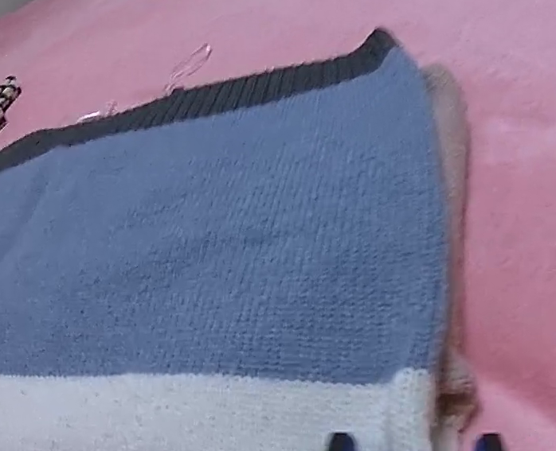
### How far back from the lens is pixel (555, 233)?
15.7 cm

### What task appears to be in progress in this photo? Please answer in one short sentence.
The gripper appears to be handling or folding a knitted garment.

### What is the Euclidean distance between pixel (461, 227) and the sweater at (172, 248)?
10.9 cm

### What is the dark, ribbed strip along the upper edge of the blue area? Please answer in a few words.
A ribbed knit trim

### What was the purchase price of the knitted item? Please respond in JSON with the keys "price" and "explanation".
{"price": null, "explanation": "The purchase price cannot be determined from the photo."}

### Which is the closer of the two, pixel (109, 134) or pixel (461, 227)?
pixel (461, 227)

